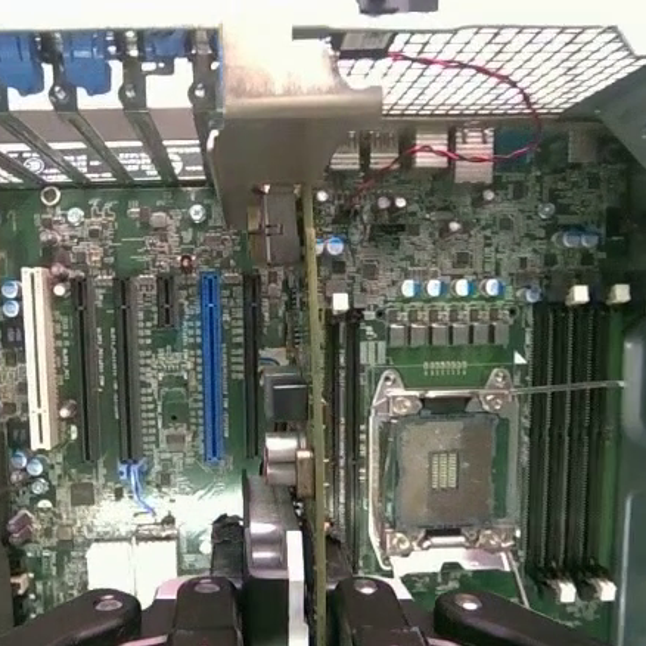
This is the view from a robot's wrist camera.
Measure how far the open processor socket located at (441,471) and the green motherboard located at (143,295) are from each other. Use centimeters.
Roughly 17.3cm.
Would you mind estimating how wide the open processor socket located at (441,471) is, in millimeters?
Looks like 76mm.
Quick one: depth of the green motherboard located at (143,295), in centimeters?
I'd say 28.2cm.
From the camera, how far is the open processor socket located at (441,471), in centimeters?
29.3cm, roughly.
